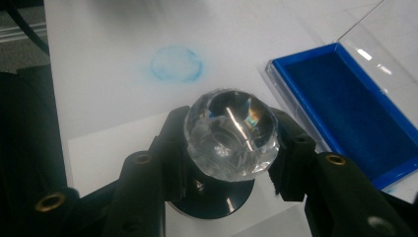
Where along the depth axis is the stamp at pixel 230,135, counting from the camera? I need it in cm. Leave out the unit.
8.7

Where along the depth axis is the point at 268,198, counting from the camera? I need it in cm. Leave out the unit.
15.8

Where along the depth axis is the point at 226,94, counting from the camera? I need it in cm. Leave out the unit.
9.4

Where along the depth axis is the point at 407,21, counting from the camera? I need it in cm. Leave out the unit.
28.1

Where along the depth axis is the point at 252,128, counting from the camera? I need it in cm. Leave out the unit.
8.8

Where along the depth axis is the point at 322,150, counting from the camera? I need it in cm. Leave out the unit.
17.5

